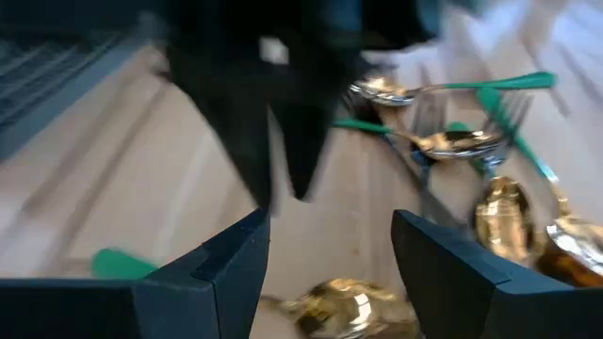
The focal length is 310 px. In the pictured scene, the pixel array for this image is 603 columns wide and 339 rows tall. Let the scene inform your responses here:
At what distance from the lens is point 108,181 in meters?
0.254

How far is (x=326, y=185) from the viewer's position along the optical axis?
0.763 ft

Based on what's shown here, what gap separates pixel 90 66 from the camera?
1.131 feet

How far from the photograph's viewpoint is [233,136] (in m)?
0.123

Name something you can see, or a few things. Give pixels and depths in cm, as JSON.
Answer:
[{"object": "gold spoon", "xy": [353, 306], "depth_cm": 15.1}]

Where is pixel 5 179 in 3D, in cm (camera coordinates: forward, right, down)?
(26.5, -26.2, 0.6)

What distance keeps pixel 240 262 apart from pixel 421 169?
0.630 ft

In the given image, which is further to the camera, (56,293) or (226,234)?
(226,234)

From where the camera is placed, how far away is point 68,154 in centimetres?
27.9

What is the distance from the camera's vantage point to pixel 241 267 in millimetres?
73

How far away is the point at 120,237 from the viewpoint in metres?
0.218

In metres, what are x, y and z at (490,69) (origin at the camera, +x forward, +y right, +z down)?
(0.304, 0.188, -0.104)

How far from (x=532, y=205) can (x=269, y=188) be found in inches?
7.22

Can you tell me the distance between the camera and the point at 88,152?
0.917 ft

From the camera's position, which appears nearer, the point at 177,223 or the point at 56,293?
the point at 56,293

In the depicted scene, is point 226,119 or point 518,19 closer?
point 226,119

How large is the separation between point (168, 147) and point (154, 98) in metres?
0.085

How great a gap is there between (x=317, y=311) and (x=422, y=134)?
17.1 cm
